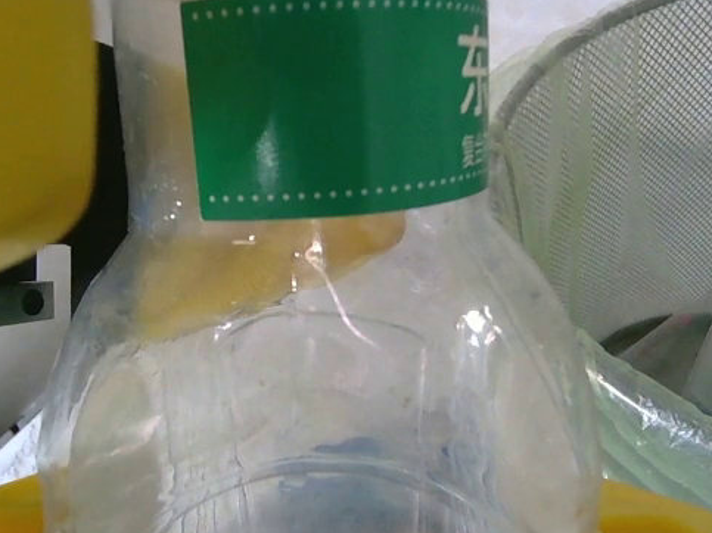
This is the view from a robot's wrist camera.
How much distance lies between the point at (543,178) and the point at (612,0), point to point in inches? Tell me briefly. They're about 13.7 inches apart.
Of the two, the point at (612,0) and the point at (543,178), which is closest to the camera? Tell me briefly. Looks like the point at (543,178).
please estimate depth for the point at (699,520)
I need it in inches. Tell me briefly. 2.8 inches.
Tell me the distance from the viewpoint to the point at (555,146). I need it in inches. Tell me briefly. It's about 11.7 inches away.
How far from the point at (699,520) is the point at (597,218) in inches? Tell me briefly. Estimated: 12.5 inches.
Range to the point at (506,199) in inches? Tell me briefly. It's roughly 10.6 inches from the lens.
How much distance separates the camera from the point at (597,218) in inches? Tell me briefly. Depth: 14.4 inches.
